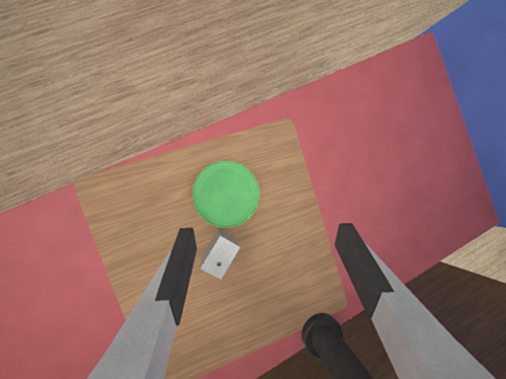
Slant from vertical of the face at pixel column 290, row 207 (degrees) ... 90 deg
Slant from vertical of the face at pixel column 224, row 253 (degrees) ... 90 deg
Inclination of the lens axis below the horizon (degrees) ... 79 deg
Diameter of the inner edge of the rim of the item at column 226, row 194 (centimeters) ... 13 centimeters
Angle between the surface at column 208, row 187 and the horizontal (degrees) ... 0 deg
